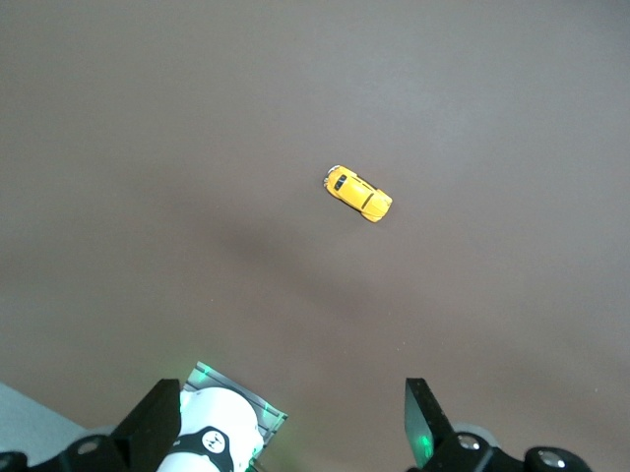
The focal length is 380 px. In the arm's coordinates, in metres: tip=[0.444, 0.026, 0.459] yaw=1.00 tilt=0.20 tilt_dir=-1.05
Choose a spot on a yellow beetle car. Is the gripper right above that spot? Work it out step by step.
Yellow beetle car: at (342, 182)
Where the gripper would land: (337, 203)
Error right in the image ≈ 0.010 m
Error up in the image ≈ 0.037 m
Image right, in the arm's axes = (cos(yaw), sin(yaw)) = (cos(1.00), sin(1.00)) = (0.540, 0.841)
Image up, in the arm's axes = (-sin(yaw), cos(yaw)) = (-0.841, 0.540)
Move = error right · image right + error up · image up = 0.010 · (0.540, 0.841) + 0.037 · (-0.841, 0.540) = (-0.026, 0.028) m
Goal = tip + move = (0.444, 0.026) + (-0.026, 0.028) = (0.418, 0.054) m
Length of the move = √((-0.026)² + 0.028²) = 0.038 m
Lined up (within 0.02 m)? 0.038 ≥ 0.02, so no
